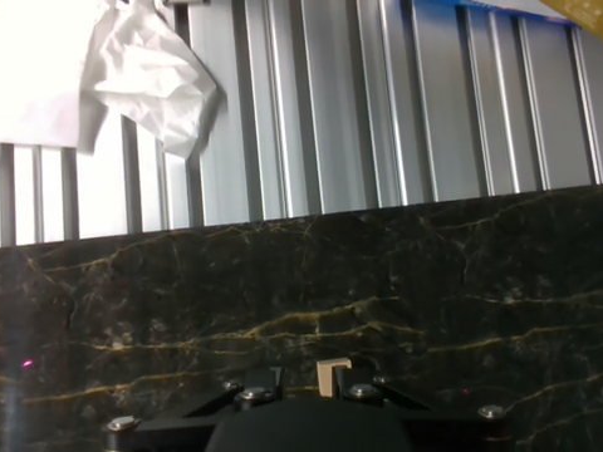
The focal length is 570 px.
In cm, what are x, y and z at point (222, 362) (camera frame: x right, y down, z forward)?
(-5.0, 8.7, 36.6)

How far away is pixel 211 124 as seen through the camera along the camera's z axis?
388 mm

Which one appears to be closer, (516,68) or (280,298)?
(280,298)

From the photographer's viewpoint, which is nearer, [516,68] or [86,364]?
[86,364]

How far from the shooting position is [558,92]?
0.401 metres

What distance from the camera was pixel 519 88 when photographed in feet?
1.313

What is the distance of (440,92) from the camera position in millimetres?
398

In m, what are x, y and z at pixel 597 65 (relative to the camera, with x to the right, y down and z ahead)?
(0.214, -0.116, 0.404)

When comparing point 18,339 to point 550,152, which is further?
point 550,152

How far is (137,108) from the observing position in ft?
1.251

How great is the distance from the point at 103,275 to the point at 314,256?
137 mm

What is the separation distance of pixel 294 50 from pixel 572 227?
228 mm

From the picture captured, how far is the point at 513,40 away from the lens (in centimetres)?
40.5

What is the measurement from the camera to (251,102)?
0.392m

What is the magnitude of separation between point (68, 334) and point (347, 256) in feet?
0.605

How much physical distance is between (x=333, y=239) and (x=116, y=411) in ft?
0.572

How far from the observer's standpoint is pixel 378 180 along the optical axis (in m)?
0.388
